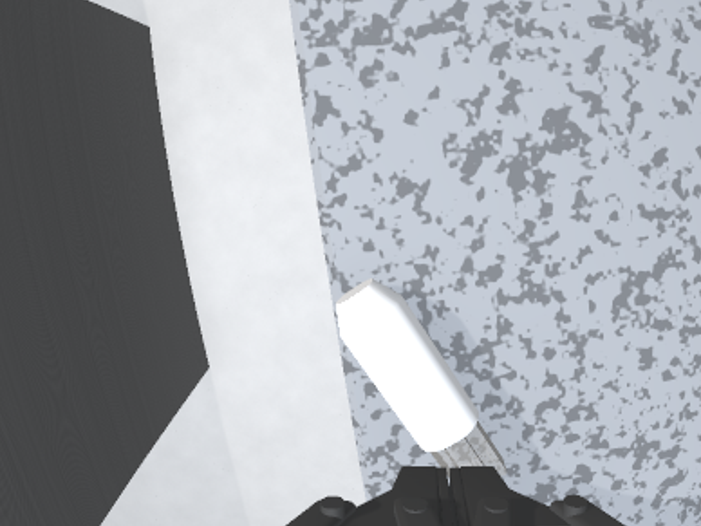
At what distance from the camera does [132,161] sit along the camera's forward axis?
0.811m

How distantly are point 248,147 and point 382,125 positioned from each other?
0.861m

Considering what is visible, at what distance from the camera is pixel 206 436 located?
1.056m

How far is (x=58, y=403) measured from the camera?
1.771ft

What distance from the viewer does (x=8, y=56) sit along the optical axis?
0.510 metres

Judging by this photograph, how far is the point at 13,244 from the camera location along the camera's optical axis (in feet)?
1.658

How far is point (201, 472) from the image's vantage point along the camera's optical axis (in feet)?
3.525

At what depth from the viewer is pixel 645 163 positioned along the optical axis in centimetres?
11.3

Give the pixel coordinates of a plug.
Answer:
(414, 376)

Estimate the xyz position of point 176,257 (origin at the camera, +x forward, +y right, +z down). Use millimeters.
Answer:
(943, -290, -13)

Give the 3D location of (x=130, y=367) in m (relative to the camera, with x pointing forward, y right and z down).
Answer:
(0.721, -0.290, 0.132)

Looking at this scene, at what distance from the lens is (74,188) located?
2.093 feet

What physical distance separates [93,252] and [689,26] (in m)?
0.682
